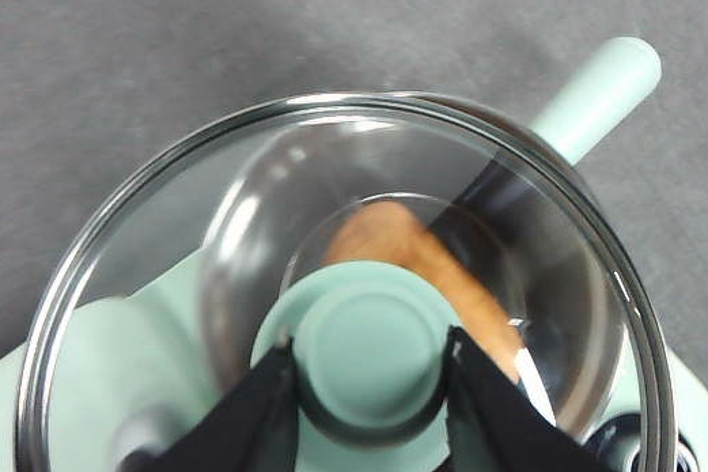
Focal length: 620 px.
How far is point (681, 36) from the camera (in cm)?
42.8
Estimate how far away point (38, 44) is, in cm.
42.6
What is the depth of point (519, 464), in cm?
7.7
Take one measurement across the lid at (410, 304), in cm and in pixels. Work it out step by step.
True size ≈ 15.4 cm
Opposite edges: (39, 309), (647, 302)
Size in the image = √((647 - 39)² + (309 - 302)²) = 608 px
